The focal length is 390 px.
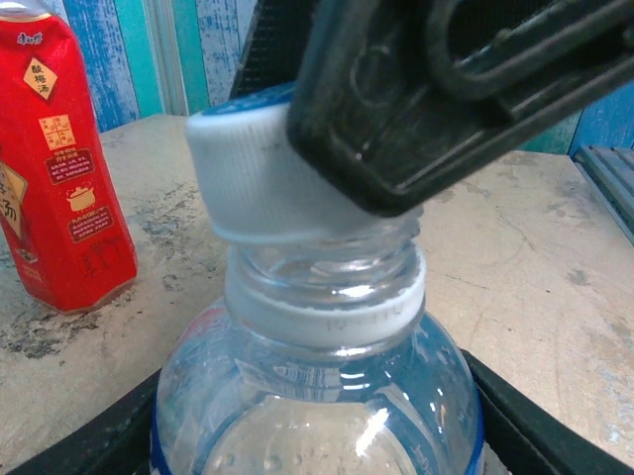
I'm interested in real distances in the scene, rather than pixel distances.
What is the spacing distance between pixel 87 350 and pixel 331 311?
0.22 m

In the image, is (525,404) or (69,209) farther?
(69,209)

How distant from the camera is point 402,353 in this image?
0.07m

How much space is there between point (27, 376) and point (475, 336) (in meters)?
0.26

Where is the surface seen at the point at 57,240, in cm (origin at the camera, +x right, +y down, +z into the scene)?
(-15.4, 0.2, 22.7)

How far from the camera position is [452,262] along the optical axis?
1.029ft

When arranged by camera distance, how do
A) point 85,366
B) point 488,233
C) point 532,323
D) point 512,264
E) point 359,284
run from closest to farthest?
1. point 359,284
2. point 85,366
3. point 532,323
4. point 512,264
5. point 488,233

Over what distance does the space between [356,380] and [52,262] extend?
23.5 cm

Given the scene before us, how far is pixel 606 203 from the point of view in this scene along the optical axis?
16.36 inches

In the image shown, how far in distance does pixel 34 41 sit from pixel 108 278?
142 mm

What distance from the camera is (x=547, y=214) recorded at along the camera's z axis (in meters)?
0.39

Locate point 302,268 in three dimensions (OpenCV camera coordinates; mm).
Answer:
(-3, 5, 62)

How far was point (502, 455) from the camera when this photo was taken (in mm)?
68

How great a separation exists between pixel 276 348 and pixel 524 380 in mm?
199

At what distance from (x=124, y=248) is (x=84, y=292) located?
37mm

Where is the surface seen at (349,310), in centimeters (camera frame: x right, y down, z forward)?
(0.5, 1.2, 6.3)

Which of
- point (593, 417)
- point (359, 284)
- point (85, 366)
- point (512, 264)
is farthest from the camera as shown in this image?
point (512, 264)

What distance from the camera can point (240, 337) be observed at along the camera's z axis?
7.2 centimetres

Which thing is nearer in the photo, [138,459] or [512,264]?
[138,459]

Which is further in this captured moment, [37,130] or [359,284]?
[37,130]

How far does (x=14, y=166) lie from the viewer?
20.1 cm

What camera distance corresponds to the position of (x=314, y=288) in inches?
2.46

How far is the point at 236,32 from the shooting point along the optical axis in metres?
0.68
